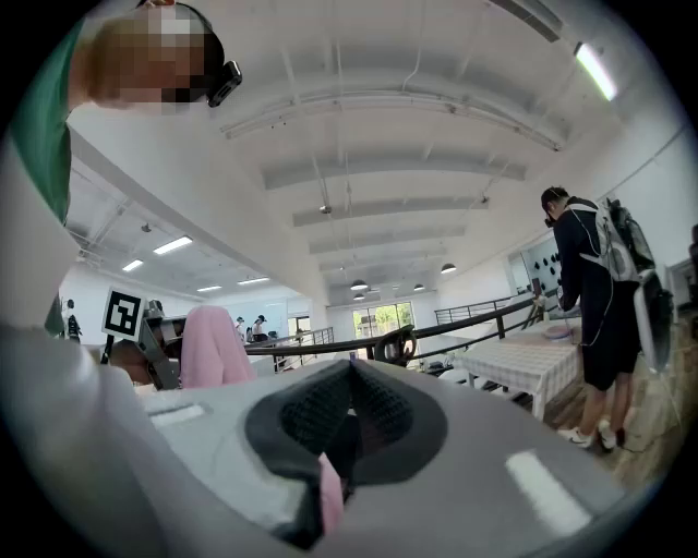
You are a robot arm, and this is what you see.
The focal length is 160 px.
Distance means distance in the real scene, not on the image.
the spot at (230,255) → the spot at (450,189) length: 4.92 m
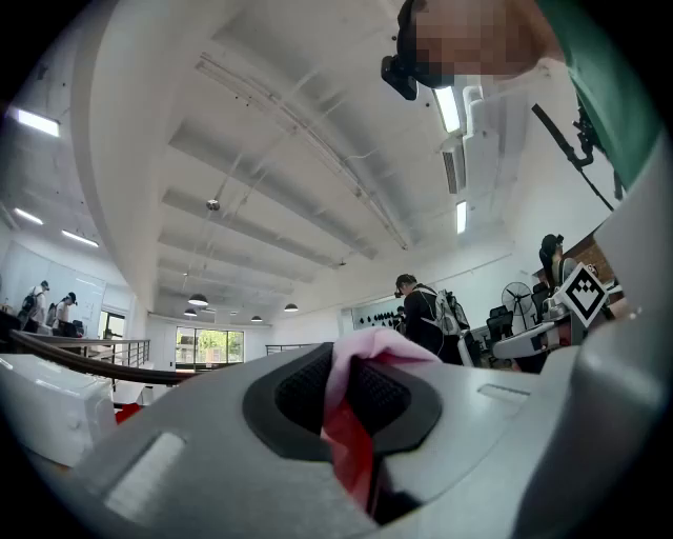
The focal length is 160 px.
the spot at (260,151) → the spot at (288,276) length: 4.75 m
